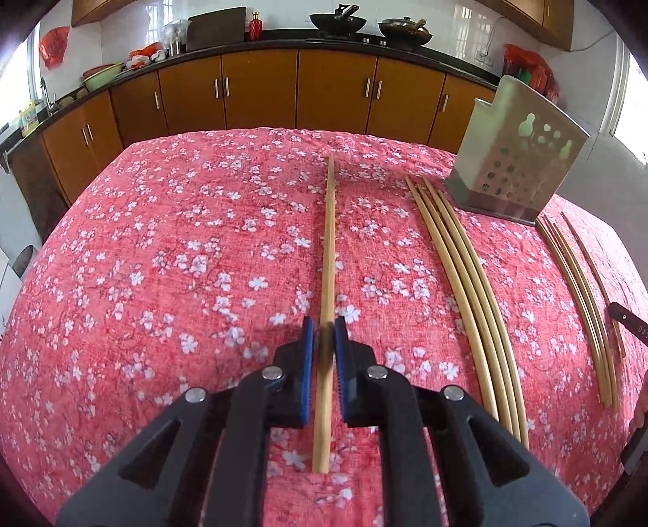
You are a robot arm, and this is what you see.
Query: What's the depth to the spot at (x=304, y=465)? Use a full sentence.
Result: The spot at (x=304, y=465) appears at a camera distance of 0.087 m.
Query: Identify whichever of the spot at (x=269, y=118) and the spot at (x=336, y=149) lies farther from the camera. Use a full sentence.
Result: Depth comparison of the spot at (x=269, y=118) and the spot at (x=336, y=149): the farther is the spot at (x=269, y=118).
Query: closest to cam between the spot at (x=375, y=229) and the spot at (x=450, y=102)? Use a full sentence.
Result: Of the spot at (x=375, y=229) and the spot at (x=450, y=102), nearest the camera position is the spot at (x=375, y=229).
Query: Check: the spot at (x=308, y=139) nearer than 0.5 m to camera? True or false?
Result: true
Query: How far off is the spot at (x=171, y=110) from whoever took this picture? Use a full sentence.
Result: The spot at (x=171, y=110) is at a depth of 1.007 m.
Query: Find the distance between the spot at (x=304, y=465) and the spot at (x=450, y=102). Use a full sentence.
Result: distance from the spot at (x=304, y=465) to the spot at (x=450, y=102) is roughly 1.557 m
